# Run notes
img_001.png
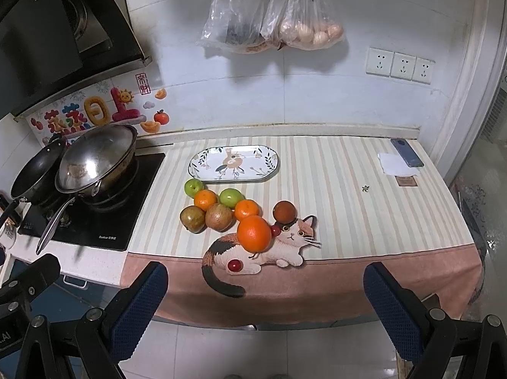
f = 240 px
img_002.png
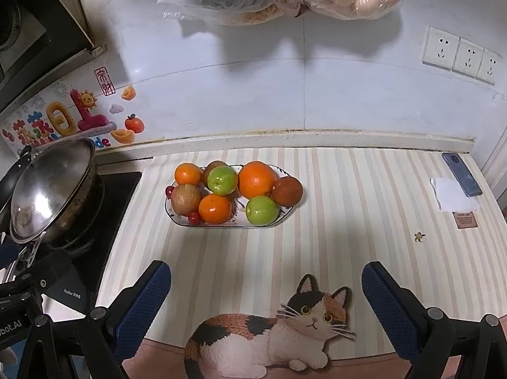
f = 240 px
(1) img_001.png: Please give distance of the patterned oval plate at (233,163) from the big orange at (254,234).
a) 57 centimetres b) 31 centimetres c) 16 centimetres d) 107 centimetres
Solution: b) 31 centimetres
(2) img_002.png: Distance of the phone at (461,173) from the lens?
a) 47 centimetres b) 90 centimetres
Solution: a) 47 centimetres
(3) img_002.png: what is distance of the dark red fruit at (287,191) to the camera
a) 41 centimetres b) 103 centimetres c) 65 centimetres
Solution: a) 41 centimetres
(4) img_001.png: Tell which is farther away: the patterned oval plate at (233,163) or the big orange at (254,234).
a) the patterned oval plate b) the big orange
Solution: a) the patterned oval plate
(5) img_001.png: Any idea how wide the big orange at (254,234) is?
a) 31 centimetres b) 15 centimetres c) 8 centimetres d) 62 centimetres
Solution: c) 8 centimetres
